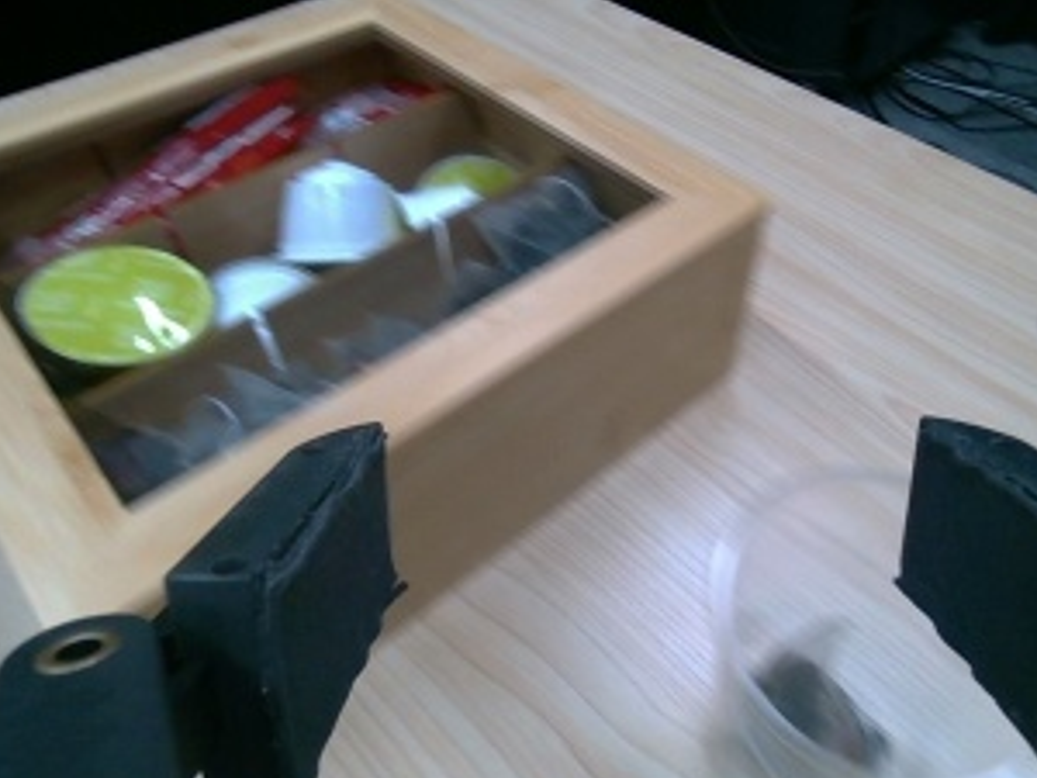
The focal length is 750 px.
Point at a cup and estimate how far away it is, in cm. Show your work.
Position in the image: (340, 219)
Edge pixels: (285, 210), (395, 210)
Apparent size = 395 - 285 = 110 px
Real size: about 4.0 cm
Depth = focal length * real size / apparent size = 750 * 4.0 / 110 = 27.3 cm
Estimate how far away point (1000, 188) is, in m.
0.404
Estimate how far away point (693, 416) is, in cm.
30.1
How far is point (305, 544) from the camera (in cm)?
6.9
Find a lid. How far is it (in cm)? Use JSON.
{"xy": [115, 302], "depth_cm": 23.9}
